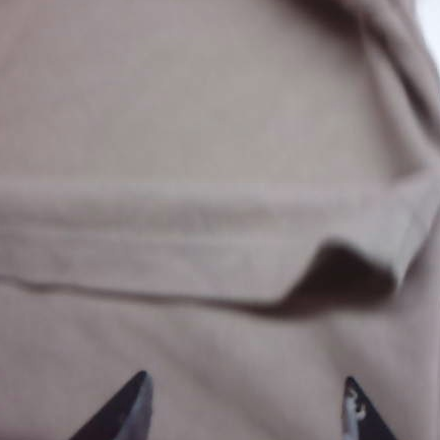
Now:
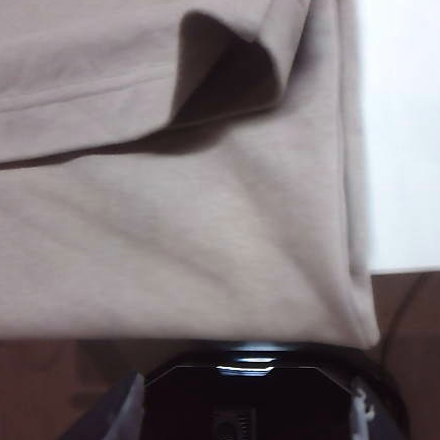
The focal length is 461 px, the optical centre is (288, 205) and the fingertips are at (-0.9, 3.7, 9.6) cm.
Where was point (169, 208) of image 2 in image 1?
[257, 373]
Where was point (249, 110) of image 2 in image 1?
[353, 299]
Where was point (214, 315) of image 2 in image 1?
out of view
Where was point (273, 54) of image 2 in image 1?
[397, 279]
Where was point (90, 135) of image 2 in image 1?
[192, 286]
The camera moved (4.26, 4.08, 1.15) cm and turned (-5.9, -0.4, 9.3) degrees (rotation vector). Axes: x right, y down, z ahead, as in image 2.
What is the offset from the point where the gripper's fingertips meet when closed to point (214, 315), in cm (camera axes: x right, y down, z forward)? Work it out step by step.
Match in image 1: out of view, so can't triangulate
Depth ≈ 15.4 cm
Right of the camera = (x − centre x) × depth / focal length = (214 − 288) × 15.4 / 461 = -2.5 cm
Down from the camera = (y − centre y) × depth / focal length = (315 − 205) × 15.4 / 461 = 3.7 cm
Offset = (right, down, depth) − fingertips = (-2.5, 3.7, 15.4) − (-0.9, 3.7, 9.6) = (-1.6, 0.0, 5.8) cm
Between the fingers? no
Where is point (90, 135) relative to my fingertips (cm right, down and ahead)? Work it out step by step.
Match in image 1: (192, 286)
Lens distortion: small
With the camera's turn undone = (192, 286) rotated by (5.9, 0.4, -9.3) degrees = (207, 252)
Shift in x = 207 − 90 = 117 px
Pixels from centre = 207 − 288 = -81 px
Depth = (focal length × move right − pixels from centre × move ahead) / shift = (461 × 4.26 − (-81) × 1.15) / 117 = (1963.86 − (-93.15)) / 117 = 2057.01 / 117 = 17.6 cm
Right of the camera = (x − centre x) × depth / focal length = (90 − 288) × 17.6 / 461 = -7.6 cm
Down from the camera = (y − centre y) × depth / focal length = (135 − 205) × 17.6 / 461 = -2.7 cm
Offset = (right, down, depth) − fingertips = (-7.6, -2.7, 17.6) − (-0.9, 3.7, 9.6) = (-6.7, -6.4, 8.0) cm
Between the fingers? no
